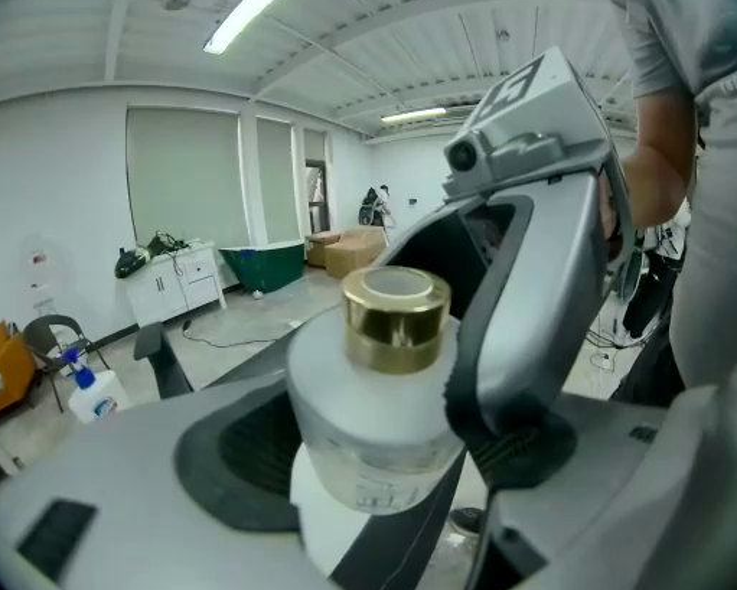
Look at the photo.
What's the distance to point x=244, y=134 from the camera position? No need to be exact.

2.3 meters.

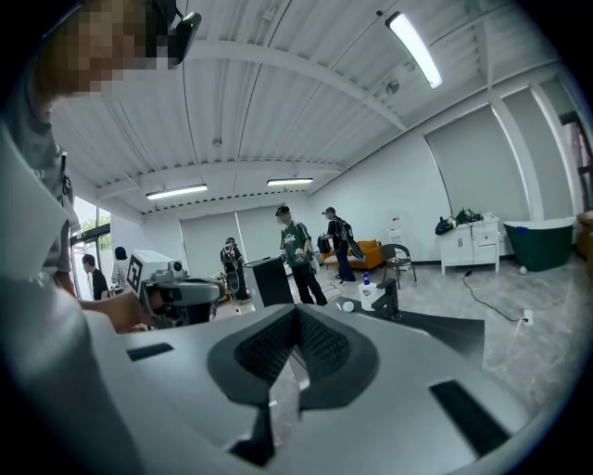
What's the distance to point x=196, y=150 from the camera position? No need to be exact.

1.6 meters.

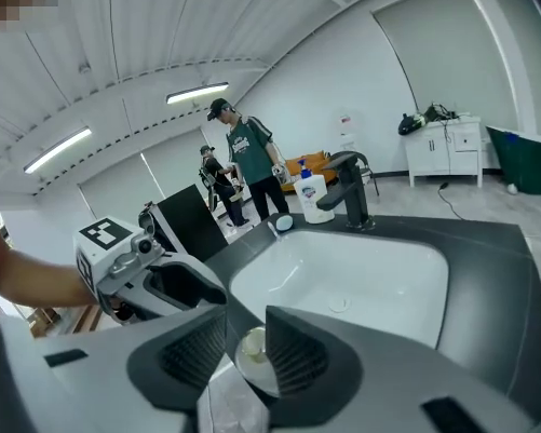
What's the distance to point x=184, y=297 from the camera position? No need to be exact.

0.2 meters.

